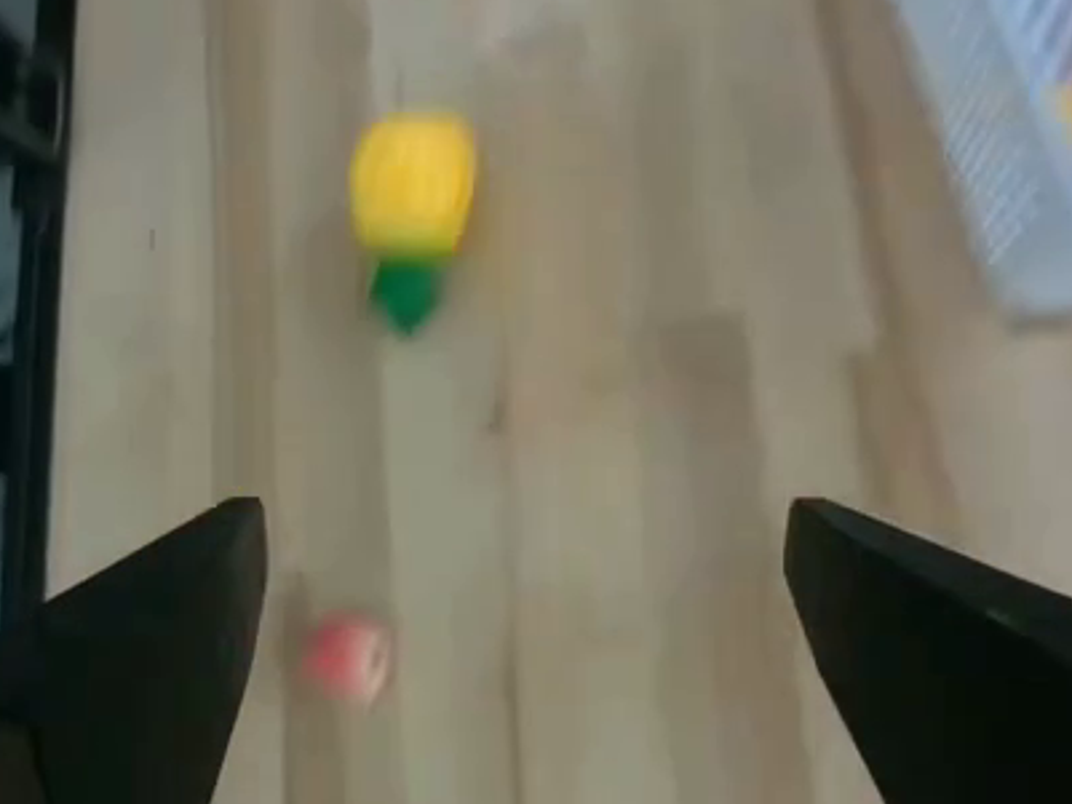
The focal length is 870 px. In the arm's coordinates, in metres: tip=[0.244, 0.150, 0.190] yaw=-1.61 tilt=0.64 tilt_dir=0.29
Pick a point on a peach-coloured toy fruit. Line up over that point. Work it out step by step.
Peach-coloured toy fruit: pixel (351, 655)
Where the gripper would land: (638, 580)
Error right in the image ≈ -0.098 m
Error up in the image ≈ -0.025 m
Image right, in the arm's axes = (cos(yaw), sin(yaw)) = (cos(-1.61), sin(-1.61)) = (-0.039, -0.999)
Image up, in the arm's axes = (-sin(yaw), cos(yaw)) = (0.999, -0.039)
Move = error right × image right + error up × image up = -0.098 × (-0.039, -0.999) + (-0.025) × (0.999, -0.039) = (-0.021, 0.099) m
Goal = tip + move = (0.244, 0.150) + (-0.021, 0.099) = (0.223, 0.249) m
Length of the move = √((-0.021)² + 0.099²) = 0.101 m
Lined up before the move (within 0.02 m)? 0.101 ≥ 0.02, so no
